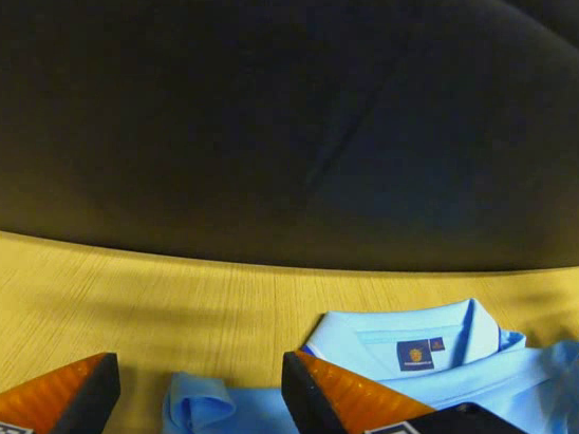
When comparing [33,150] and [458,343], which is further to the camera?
[458,343]

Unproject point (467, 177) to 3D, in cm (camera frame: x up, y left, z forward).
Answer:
(2.7, -12.1, 20.2)

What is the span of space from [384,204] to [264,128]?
0.10 meters

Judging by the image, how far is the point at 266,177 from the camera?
0.20 m

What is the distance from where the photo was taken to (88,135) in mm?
162

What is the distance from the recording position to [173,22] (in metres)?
0.12

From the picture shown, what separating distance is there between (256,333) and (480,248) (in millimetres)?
214

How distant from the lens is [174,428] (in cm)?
14.7

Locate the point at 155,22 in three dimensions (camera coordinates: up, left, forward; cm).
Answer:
(9.7, 5.2, 11.6)

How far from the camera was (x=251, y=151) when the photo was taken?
0.18 meters

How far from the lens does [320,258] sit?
27.9cm

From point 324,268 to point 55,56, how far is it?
0.27 metres

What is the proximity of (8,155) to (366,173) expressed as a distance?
236 millimetres

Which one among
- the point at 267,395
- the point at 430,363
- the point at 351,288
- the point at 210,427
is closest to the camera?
the point at 210,427

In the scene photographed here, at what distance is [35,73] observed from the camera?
0.12 metres

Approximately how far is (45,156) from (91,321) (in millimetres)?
141

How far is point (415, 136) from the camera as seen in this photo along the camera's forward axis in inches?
6.94

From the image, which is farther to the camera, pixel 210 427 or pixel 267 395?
pixel 267 395

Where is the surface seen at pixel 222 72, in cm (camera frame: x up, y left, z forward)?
(7.6, 2.8, 14.1)

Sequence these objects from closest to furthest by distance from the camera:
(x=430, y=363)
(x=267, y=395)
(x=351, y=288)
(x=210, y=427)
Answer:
(x=210, y=427) < (x=267, y=395) < (x=430, y=363) < (x=351, y=288)

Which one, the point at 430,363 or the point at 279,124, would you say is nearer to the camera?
the point at 279,124

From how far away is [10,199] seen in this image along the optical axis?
20.7 cm

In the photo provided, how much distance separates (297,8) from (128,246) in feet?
0.80
